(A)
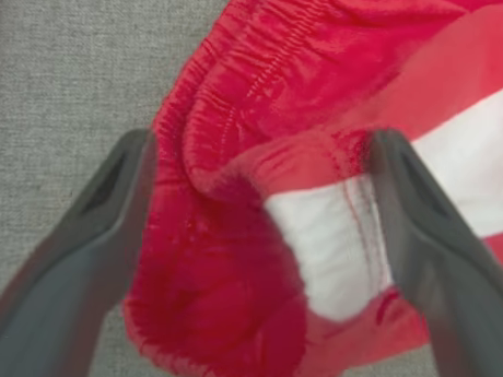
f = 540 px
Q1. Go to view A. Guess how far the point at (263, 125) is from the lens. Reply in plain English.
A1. The distance between the lens and the point at (263, 125) is 159 millimetres.

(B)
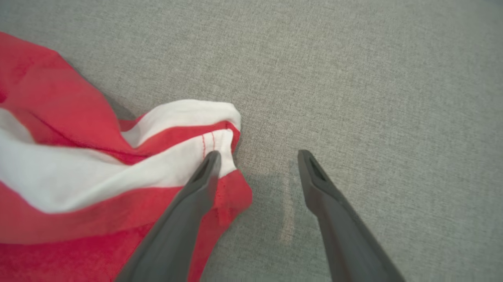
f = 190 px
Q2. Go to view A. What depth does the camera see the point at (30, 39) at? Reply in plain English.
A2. The distance from the camera to the point at (30, 39) is 171 millimetres.

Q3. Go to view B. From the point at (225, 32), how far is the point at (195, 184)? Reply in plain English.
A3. The segment joining the point at (225, 32) and the point at (195, 184) has a length of 131 millimetres.

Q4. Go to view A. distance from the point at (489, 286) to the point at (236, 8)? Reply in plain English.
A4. From the point at (489, 286) to the point at (236, 8) it is 119 millimetres.

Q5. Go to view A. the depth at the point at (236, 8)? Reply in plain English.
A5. From the lens, the point at (236, 8) is about 163 millimetres away.

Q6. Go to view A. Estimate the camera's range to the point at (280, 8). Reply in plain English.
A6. Seen from the camera, the point at (280, 8) lies at a depth of 154 millimetres.

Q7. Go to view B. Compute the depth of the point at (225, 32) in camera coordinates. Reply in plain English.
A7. As far as I can tell, the point at (225, 32) is 157 millimetres from the camera.

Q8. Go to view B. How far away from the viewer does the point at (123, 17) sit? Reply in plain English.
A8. From the lens, the point at (123, 17) is about 159 millimetres away.

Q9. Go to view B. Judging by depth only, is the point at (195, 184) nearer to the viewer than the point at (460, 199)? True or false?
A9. True

